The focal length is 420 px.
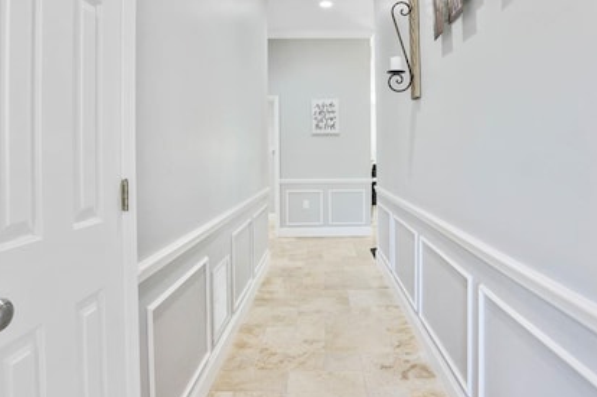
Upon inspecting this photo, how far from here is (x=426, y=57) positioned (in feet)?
7.36

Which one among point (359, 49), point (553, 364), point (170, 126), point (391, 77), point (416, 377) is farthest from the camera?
point (359, 49)

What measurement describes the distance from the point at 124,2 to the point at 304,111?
4723 mm

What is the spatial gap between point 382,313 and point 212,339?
1343 mm

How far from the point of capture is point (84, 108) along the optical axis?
1082 millimetres

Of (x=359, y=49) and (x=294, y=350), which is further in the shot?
(x=359, y=49)

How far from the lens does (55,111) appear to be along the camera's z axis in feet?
3.19

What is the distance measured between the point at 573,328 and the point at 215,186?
68.9 inches

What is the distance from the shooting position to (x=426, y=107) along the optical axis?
2.30 meters

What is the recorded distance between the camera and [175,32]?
167cm

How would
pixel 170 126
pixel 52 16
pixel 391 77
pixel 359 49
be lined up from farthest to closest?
pixel 359 49 > pixel 391 77 > pixel 170 126 > pixel 52 16

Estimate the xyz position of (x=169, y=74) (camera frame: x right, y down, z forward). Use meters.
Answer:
(-0.50, -0.49, 1.61)

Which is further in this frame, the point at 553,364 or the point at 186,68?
the point at 186,68

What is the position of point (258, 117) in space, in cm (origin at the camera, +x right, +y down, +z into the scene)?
(-35, -74, 373)

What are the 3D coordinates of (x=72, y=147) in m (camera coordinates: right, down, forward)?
(-0.55, -0.13, 1.05)

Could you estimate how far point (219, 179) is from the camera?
2.39 metres

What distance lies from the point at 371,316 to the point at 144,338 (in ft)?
6.32

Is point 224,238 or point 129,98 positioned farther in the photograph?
point 224,238

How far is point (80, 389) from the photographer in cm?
114

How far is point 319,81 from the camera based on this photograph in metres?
5.83

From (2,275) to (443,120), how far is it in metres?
1.80

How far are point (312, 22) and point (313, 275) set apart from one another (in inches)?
128

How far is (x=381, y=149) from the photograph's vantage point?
3.98 metres
